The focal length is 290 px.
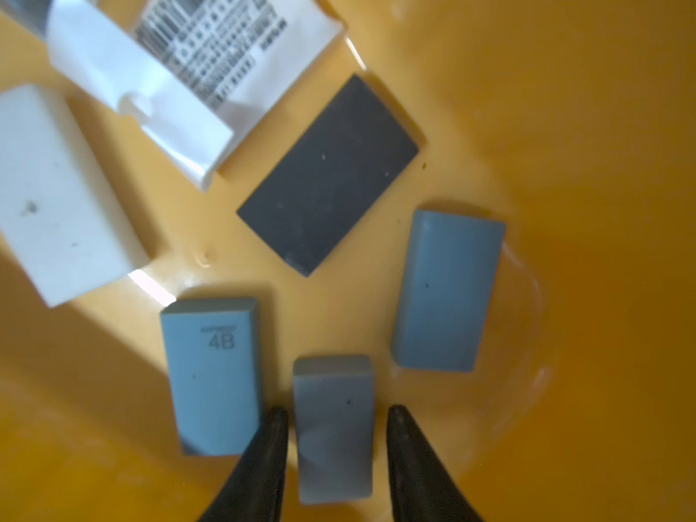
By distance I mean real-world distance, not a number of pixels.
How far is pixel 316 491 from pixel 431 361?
0.053m

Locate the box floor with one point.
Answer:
(588, 135)

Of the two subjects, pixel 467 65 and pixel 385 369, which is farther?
pixel 385 369

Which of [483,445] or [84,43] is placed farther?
[483,445]

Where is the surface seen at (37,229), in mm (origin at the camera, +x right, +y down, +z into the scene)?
(-77, -7, 67)

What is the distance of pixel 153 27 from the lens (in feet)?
0.208

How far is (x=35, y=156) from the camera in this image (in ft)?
0.209

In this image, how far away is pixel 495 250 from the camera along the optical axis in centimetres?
8.7

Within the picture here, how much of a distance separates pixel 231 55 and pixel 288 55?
0.044ft

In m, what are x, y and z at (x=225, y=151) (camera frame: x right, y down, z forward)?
(-0.031, -0.026, 0.072)

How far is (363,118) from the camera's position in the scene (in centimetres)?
7.4

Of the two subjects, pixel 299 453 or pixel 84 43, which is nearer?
pixel 84 43

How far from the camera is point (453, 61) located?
76mm

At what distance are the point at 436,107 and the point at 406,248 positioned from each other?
38mm

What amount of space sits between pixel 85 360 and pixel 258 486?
0.213 feet

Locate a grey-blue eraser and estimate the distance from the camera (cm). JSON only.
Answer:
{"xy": [332, 429], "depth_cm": 8.8}

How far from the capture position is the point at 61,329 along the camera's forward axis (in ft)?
0.263

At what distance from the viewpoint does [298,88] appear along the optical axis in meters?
0.075

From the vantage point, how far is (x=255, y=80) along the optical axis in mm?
69
